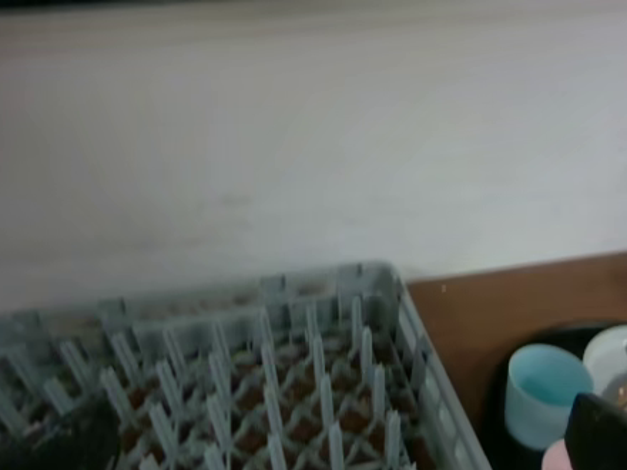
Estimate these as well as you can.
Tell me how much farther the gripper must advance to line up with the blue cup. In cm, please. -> Approximately 30.1 cm
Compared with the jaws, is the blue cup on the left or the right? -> Right
